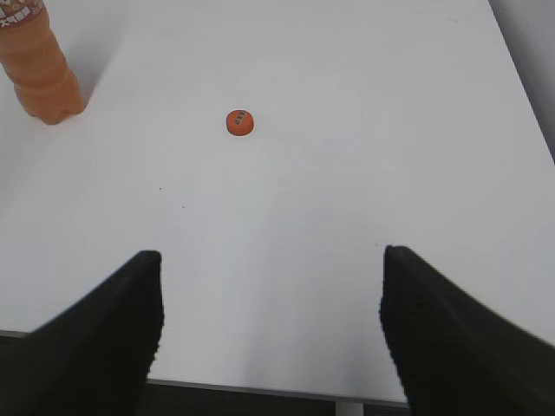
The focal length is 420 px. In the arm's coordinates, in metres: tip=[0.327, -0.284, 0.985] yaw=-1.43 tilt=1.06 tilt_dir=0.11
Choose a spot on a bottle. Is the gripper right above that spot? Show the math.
Bottle: pixel (35, 73)
Spot straight below the gripper: (255, 414)
Error right in the image ≈ -0.215 m
Error up in the image ≈ 0.293 m
Image right, in the arm's axes = (cos(yaw), sin(yaw)) = (cos(-1.43), sin(-1.43)) = (0.140, -0.990)
Image up, in the arm's axes = (-sin(yaw), cos(yaw)) = (0.990, 0.140)
Move = error right · image right + error up · image up = -0.215 · (0.140, -0.990) + 0.293 · (0.990, 0.140) = (0.260, 0.254) m
Target = tip + move = (0.327, -0.284) + (0.260, 0.254) = (0.587, -0.030) m
Length of the move = √(0.260² + 0.254²) = 0.363 m
Lined up (within 0.02 m)? 0.363 ≥ 0.02, so no
